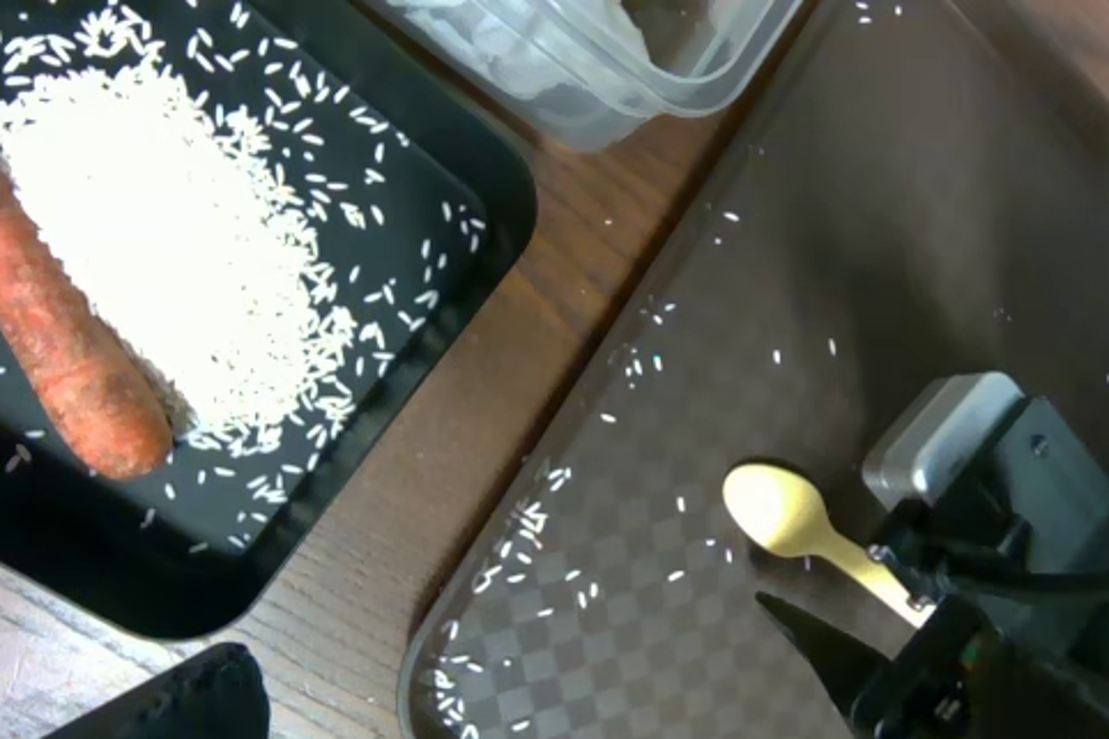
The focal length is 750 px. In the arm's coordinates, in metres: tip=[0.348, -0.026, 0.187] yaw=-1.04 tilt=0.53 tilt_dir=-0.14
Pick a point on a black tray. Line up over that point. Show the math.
Black tray: pixel (171, 583)
Where the gripper would land: (429, 480)
Gap right in the picture ≈ -0.085 m
Gap up in the picture ≈ -0.031 m
Picture right, in the arm's axes = (cos(yaw), sin(yaw)) = (cos(-1.04), sin(-1.04)) = (0.506, -0.862)
Picture up, in the arm's axes = (-sin(yaw), cos(yaw)) = (0.862, 0.506)
Move = gap right × picture right + gap up × picture up = -0.085 × (0.506, -0.862) + (-0.031) × (0.862, 0.506) = (-0.070, 0.058) m
New position = tip + move = (0.348, -0.026) + (-0.070, 0.058) = (0.278, 0.032) m
Length of the move = √((-0.070)² + 0.058²) = 0.091 m
Lined up before the move (within 0.02 m)? 0.091 ≥ 0.02, so no
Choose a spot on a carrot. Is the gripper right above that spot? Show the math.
Carrot: pixel (97, 399)
Where the gripper would land: (429, 480)
Gap right in the picture ≈ -0.099 m
Gap up in the picture ≈ 0.031 m
Picture right, in the arm's axes = (cos(yaw), sin(yaw)) = (cos(-1.04), sin(-1.04)) = (0.506, -0.862)
Picture up, in the arm's axes = (-sin(yaw), cos(yaw)) = (0.862, 0.506)
Move = gap right × picture right + gap up × picture up = -0.099 × (0.506, -0.862) + 0.031 × (0.862, 0.506) = (-0.023, 0.101) m
New position = tip + move = (0.348, -0.026) + (-0.023, 0.101) = (0.325, 0.075) m
Length of the move = √((-0.023)² + 0.101²) = 0.104 m
Lined up (within 0.02 m)? 0.104 ≥ 0.02, so no
